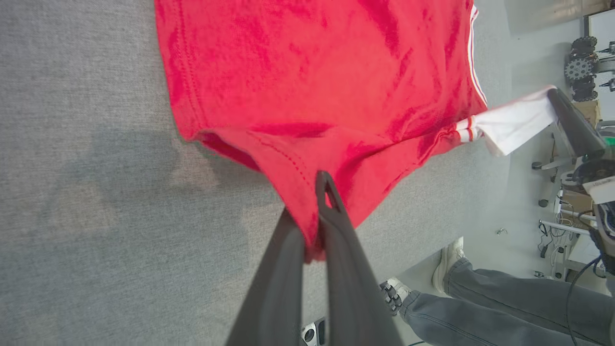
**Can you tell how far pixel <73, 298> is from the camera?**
around 13.5 centimetres

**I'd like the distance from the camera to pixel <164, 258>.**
around 15.9 centimetres

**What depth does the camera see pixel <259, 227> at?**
around 19.2 centimetres

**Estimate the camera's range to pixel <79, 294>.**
around 13.6 centimetres

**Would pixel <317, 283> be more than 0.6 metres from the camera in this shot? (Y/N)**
N

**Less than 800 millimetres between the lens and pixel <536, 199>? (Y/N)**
N

